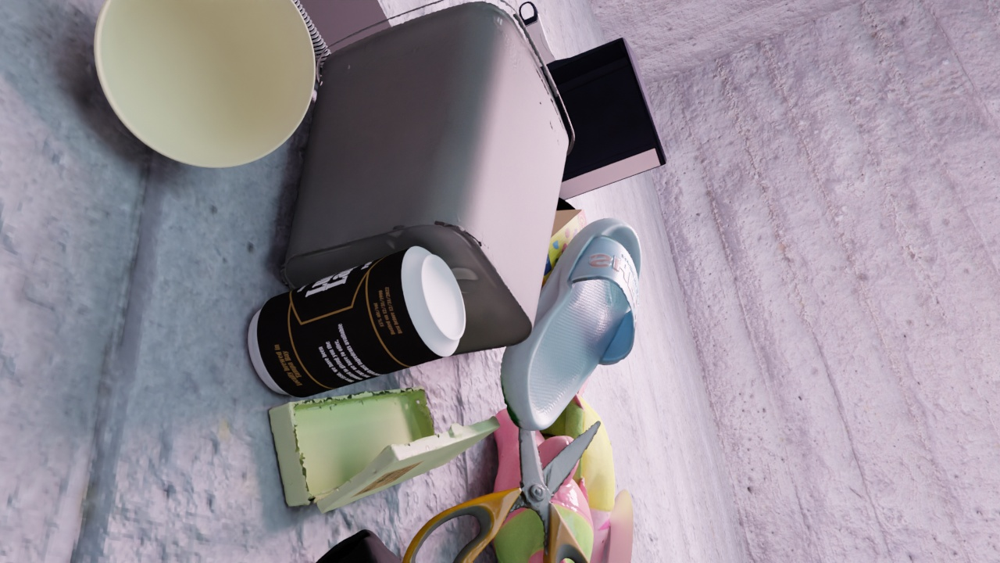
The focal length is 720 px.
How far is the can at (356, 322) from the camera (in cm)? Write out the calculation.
Edge pixels: (251, 362), (461, 291)
Real size across the line of sight ≈ 14.4 cm
Size in pixels = √((461 − 251)² + (362 − 291)²) = 222 px
Distance = focal length × real size / size in pixels = 720 × 14.4 / 222 = 46.7 cm
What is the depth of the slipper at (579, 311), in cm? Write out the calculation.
Edge pixels: (635, 233), (520, 427)
Real size across the line of sight ≈ 20.2 cm
Size in pixels = √((635 − 520)² + (427 − 233)²) = 226 px
Distance = focal length × real size / size in pixels = 720 × 20.2 / 226 = 64.4 cm
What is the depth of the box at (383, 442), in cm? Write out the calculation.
Edge pixels: (277, 462), (496, 420)
Real size across the line of sight ≈ 16.5 cm
Size in pixels = √((496 − 277)² + (462 − 420)²) = 223 px
Distance = focal length × real size / size in pixels = 720 × 16.5 / 223 = 53.3 cm
